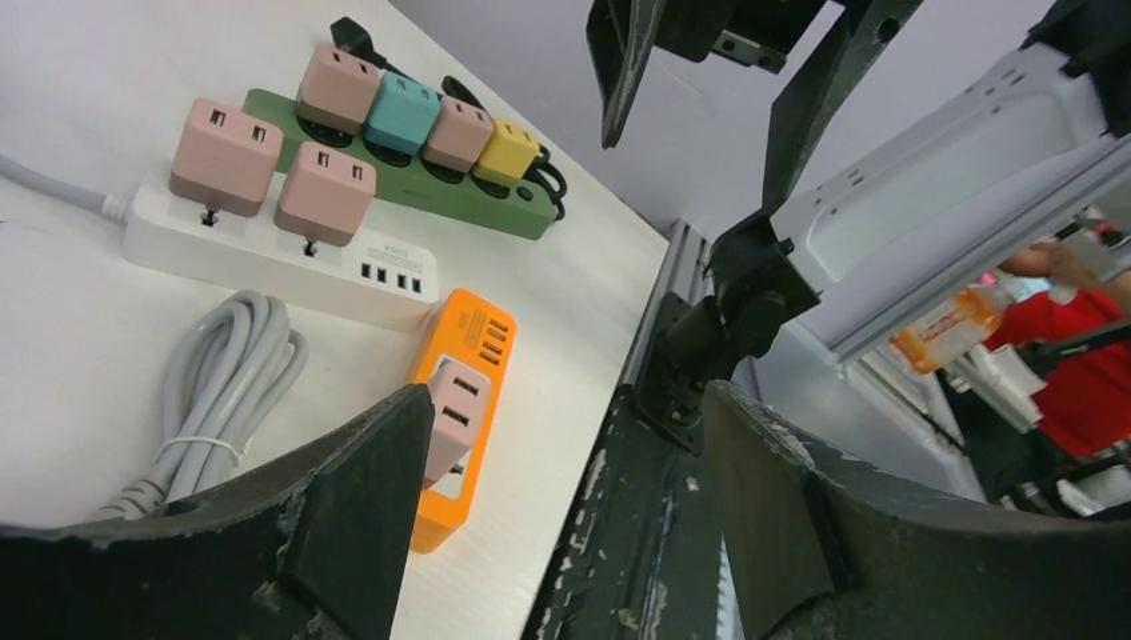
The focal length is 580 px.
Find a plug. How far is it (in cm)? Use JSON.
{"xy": [230, 147], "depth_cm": 27.2}
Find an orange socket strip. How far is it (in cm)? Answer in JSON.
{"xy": [468, 336], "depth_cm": 34.8}
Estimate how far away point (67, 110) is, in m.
0.315
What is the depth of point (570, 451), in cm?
38.4
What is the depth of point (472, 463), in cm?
29.3
